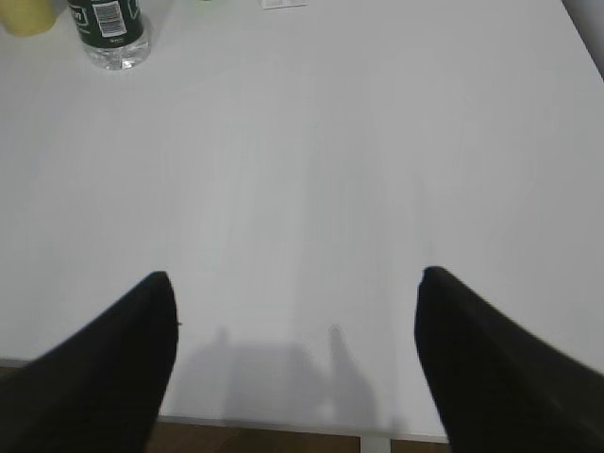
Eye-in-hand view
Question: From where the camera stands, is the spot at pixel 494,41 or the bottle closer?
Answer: the bottle

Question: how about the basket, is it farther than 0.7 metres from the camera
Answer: no basket in view

